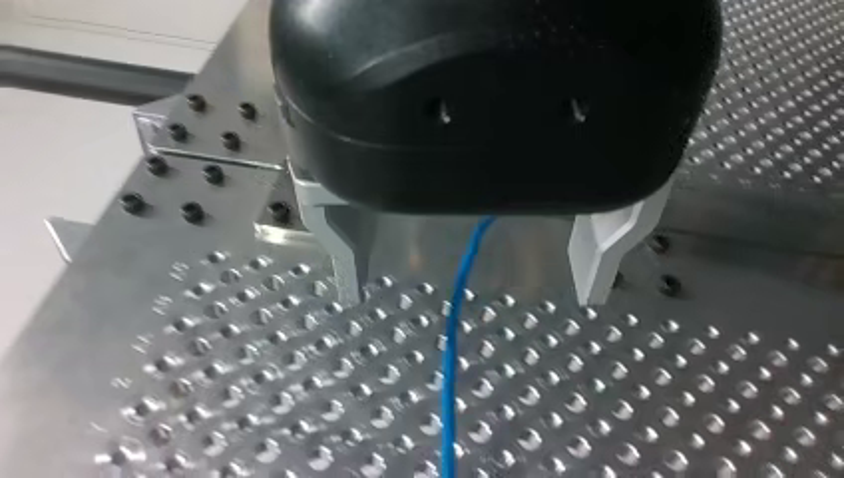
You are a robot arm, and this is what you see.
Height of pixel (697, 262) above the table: 0 cm.
